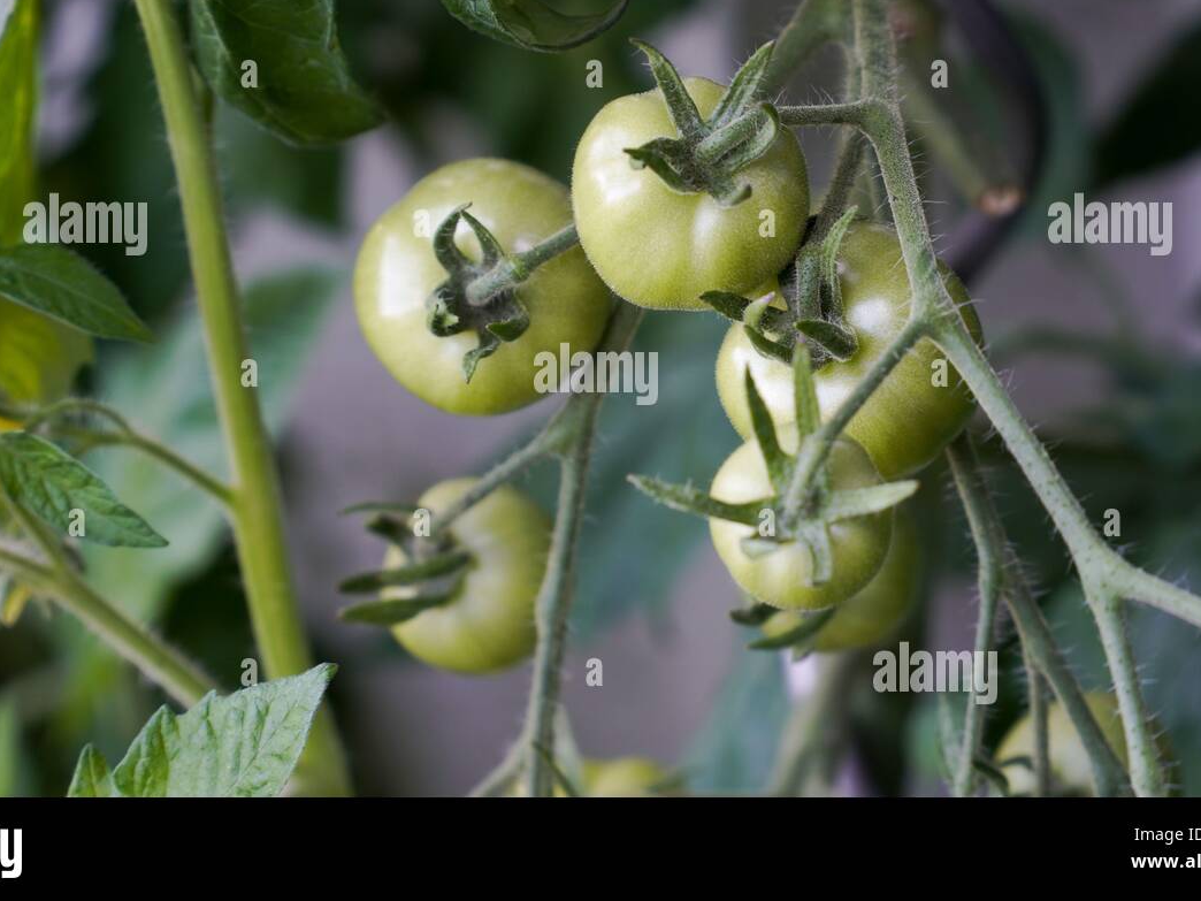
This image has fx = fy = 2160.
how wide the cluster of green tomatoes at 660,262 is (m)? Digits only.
0.104
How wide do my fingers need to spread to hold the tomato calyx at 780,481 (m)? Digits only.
0.047
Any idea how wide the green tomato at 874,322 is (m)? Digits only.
0.043
